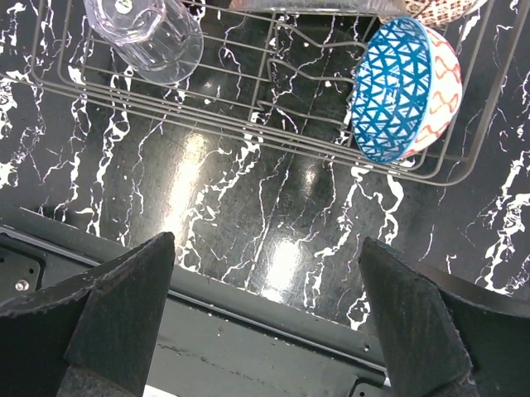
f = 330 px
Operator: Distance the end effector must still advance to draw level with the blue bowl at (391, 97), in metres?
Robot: 0.190 m.
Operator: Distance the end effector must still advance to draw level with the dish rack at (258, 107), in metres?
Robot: 0.236 m.
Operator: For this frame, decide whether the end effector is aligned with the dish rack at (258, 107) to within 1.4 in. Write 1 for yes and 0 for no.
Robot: 0
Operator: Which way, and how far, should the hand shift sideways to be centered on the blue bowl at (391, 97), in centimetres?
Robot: Right 11.8 cm.
